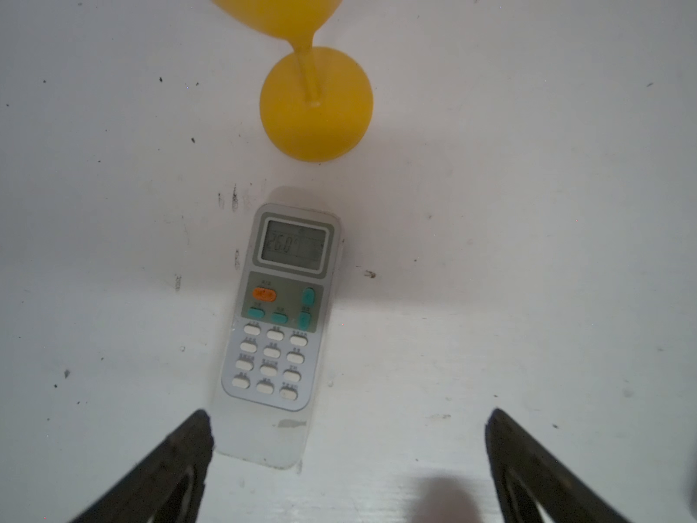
What's the depth of the point at (x=660, y=290) in this frame? Use millimeters. Format: JSON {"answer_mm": 172}
Give me the range from the camera to the point at (x=471, y=233). Use millimeters. Format: JSON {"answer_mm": 180}
Taking depth into account, what's the distance between the point at (x=664, y=198) and the point at (x=471, y=233)? Use millimeters. Format: JSON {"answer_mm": 116}
Report the depth value at the point at (x=48, y=68). Use millimeters. Format: JSON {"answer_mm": 204}
Give me the depth of the point at (x=664, y=198). Use millimeters. Format: JSON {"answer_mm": 176}
So how far away from us is the point at (x=117, y=412) in this picture? Use millimeters. Format: JSON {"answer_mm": 180}
